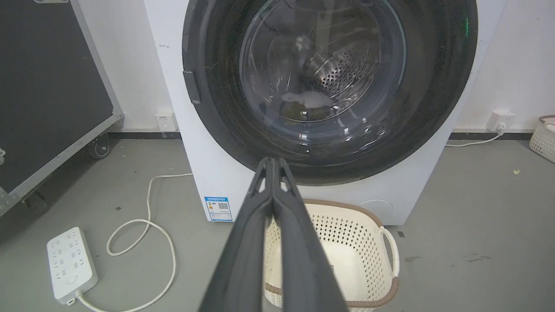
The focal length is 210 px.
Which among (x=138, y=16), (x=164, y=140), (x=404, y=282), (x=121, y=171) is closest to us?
(x=404, y=282)

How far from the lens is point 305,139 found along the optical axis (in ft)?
1.637

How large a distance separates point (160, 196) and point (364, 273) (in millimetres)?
753

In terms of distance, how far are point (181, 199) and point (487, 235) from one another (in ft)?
3.439

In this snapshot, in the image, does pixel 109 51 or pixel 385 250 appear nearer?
pixel 385 250

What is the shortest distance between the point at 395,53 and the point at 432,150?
0.248m

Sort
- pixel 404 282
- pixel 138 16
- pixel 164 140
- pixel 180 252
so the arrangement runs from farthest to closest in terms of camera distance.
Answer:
pixel 164 140 > pixel 138 16 > pixel 180 252 > pixel 404 282

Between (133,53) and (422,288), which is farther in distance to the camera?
(133,53)

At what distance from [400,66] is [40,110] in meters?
1.117

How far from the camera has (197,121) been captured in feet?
1.550

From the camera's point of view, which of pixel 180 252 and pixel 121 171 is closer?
pixel 180 252

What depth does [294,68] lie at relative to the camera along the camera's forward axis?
43.6cm

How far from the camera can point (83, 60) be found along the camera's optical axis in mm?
868

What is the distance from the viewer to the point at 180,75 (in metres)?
0.415

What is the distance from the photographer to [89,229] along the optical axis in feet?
2.319

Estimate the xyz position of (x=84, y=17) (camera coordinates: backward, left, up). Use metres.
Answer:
(-0.853, 0.823, 0.574)

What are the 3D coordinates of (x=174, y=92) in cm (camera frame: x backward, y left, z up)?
(-43.6, 21.2, 12.1)

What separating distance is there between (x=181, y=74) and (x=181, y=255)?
1.686 ft

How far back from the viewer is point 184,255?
0.622 m

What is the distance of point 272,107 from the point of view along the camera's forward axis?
1.557 ft

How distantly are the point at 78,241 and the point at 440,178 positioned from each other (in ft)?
4.359

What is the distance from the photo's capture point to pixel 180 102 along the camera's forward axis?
1.468 feet

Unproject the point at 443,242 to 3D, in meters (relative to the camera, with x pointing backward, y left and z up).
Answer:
(-0.627, -0.510, -0.278)
